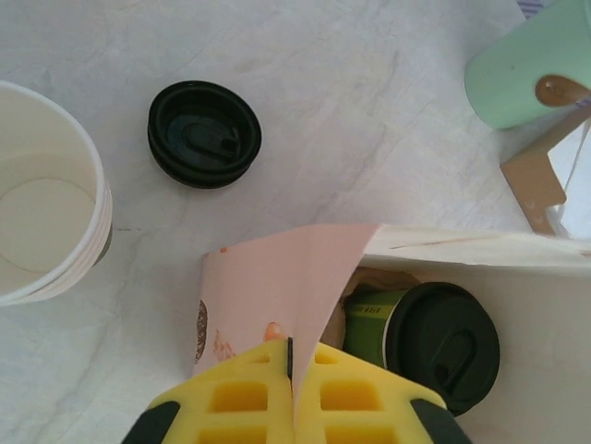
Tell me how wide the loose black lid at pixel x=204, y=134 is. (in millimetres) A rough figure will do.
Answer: Approximately 87 mm
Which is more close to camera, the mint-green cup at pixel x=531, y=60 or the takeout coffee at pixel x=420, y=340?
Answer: The takeout coffee
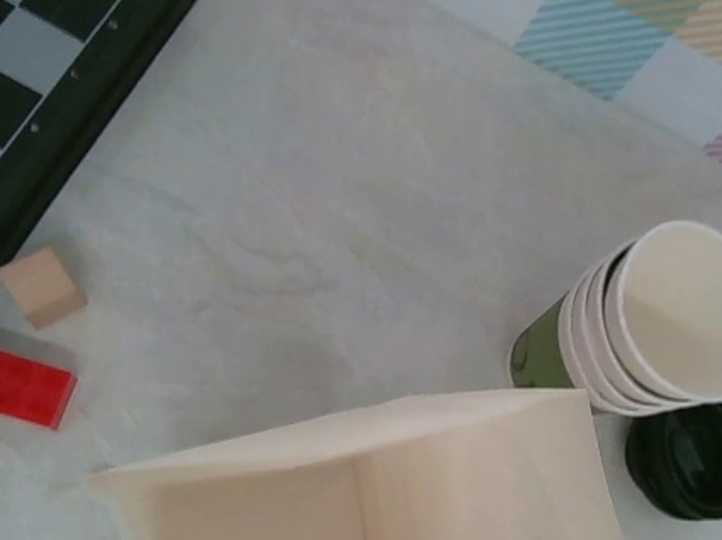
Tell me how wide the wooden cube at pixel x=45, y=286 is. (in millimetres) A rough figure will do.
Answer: Approximately 30 mm
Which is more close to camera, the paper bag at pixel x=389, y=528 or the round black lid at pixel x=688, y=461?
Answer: The paper bag
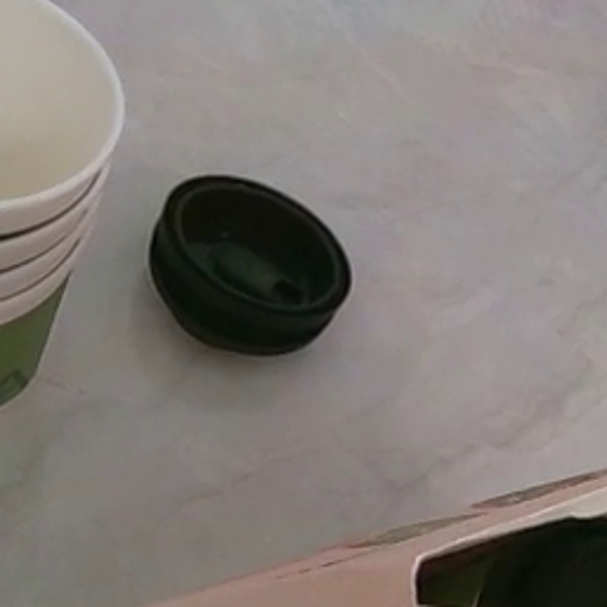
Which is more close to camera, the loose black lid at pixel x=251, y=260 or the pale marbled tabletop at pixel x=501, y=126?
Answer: The loose black lid
